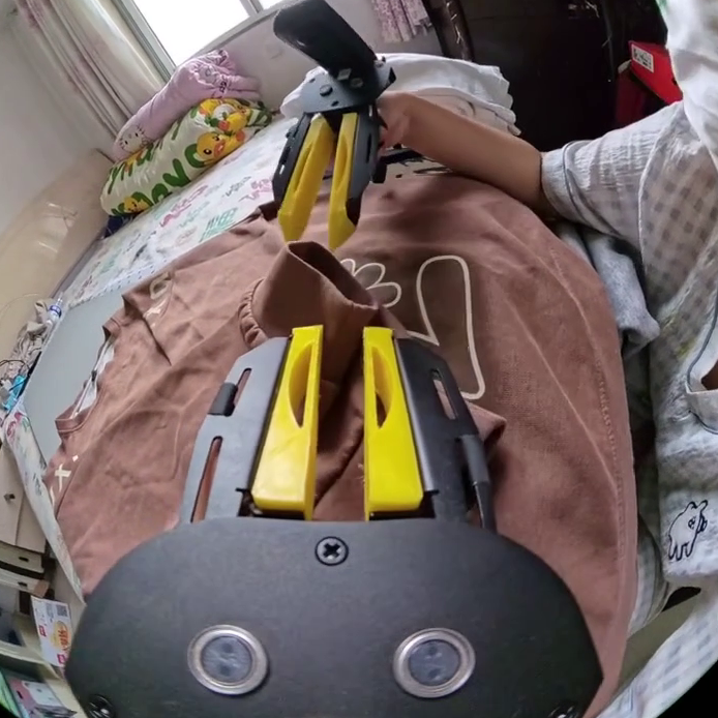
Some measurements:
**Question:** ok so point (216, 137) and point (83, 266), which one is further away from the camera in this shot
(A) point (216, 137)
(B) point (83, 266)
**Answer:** B

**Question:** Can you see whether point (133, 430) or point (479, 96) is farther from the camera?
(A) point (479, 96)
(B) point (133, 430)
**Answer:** A

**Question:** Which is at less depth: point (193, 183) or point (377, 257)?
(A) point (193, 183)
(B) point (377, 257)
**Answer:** B

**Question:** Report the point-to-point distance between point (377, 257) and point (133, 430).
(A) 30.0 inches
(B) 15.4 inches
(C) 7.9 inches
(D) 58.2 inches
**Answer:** B

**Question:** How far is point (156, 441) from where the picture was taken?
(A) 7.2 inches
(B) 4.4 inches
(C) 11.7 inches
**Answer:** C

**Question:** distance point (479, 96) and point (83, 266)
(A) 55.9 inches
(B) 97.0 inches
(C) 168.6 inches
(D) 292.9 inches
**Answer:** B

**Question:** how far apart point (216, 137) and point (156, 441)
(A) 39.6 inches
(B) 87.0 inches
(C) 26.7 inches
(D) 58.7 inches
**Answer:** D

